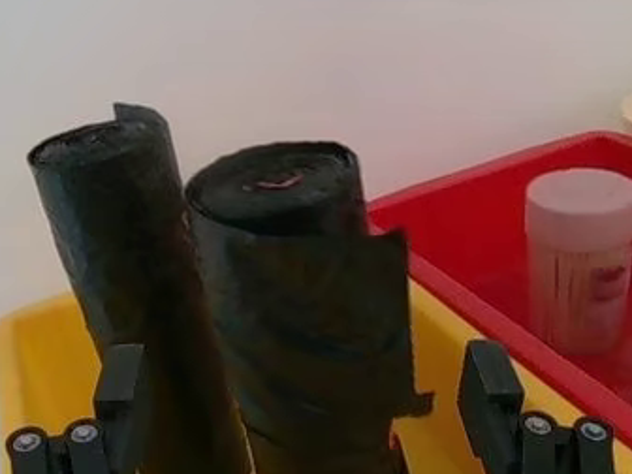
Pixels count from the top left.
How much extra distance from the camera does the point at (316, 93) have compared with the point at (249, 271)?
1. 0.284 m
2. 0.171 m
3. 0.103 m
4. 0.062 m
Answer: 1
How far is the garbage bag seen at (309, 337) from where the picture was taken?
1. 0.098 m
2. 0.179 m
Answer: 2
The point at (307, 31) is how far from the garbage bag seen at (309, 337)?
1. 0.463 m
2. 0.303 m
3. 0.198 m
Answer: 2
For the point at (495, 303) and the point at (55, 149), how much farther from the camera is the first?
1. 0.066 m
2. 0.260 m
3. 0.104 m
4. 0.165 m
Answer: 4
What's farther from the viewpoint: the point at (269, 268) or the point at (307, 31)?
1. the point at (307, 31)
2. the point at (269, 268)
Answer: 1
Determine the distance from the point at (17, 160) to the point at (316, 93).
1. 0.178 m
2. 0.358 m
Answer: 1
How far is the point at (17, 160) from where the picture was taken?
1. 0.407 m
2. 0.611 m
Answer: 1
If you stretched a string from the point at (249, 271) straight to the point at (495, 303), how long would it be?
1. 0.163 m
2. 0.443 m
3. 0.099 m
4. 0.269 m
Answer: 4
